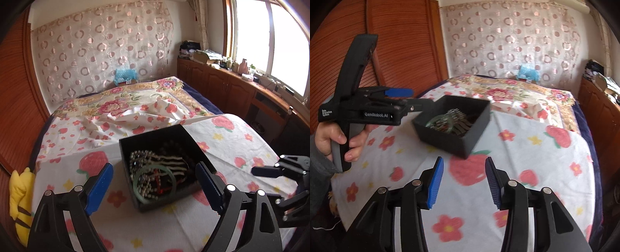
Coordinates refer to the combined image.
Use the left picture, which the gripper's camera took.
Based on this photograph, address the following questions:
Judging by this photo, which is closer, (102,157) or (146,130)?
(102,157)

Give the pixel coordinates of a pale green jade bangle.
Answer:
[155, 183]

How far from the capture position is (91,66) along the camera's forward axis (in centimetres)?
143.9

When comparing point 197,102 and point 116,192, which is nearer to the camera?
point 116,192

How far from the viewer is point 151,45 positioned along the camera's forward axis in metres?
1.563

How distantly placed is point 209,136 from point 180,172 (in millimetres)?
150

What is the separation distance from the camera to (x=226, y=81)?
1.157 metres

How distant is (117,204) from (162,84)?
1.269 m

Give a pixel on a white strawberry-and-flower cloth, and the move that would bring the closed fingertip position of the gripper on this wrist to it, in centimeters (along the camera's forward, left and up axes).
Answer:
[242,139], offset (14.5, -25.3, 1.1)

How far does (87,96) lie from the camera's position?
43.65 inches

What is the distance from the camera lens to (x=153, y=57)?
5.632ft

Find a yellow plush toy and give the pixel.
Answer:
(19, 195)

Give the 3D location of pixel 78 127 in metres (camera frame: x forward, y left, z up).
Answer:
(0.756, 0.567, 0.037)

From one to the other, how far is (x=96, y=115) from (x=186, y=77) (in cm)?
162.9

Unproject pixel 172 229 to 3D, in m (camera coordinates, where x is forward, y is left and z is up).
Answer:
(0.139, -0.027, -0.153)

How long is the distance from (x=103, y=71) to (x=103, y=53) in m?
0.313

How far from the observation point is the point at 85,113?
0.906 m

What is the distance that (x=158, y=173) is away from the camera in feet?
0.677

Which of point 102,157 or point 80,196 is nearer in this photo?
point 80,196

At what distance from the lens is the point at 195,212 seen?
0.159 metres

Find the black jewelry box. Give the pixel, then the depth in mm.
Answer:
(170, 196), 136 mm

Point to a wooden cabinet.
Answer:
(232,87)
